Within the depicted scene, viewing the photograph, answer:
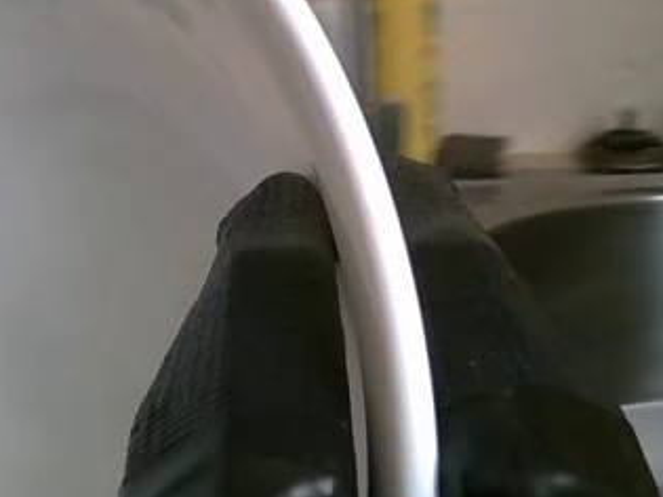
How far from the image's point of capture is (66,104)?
0.405ft

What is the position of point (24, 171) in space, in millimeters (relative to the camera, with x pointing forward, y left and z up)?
(129, 48, 12)

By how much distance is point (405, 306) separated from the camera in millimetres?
64

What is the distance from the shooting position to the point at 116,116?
0.396 ft

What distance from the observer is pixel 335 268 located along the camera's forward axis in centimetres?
7.1

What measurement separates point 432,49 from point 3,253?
51.2 centimetres

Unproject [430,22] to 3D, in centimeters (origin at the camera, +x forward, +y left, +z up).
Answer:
(59.8, -7.0, 16.2)

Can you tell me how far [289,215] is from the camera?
0.253ft

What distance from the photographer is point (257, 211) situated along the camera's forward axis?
0.079 m

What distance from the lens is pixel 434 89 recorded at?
24.52 inches

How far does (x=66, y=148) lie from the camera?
0.126m

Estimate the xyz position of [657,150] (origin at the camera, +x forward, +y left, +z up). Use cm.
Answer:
(64.7, -24.1, 7.4)

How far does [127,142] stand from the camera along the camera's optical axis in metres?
0.121
